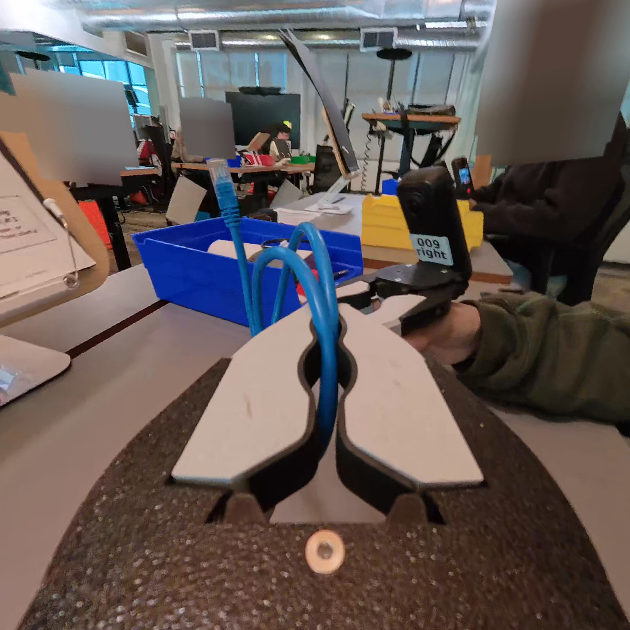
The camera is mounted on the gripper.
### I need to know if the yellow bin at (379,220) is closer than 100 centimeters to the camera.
Yep

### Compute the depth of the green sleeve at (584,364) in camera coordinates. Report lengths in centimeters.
28.6 centimeters

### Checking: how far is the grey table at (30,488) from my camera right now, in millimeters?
234 millimeters

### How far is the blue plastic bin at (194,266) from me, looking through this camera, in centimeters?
44.5 centimeters

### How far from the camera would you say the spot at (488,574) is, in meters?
0.043 meters

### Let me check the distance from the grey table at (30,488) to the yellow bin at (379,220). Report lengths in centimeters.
75.5 centimeters

